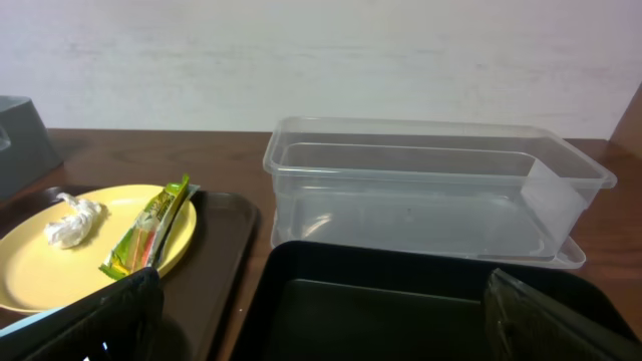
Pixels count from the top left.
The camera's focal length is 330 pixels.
What is the remaining forward travel for the fingers to reach the yellow plate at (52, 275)? Round it. 16cm
Where's the yellow plate relative to the claw, left or right? Left
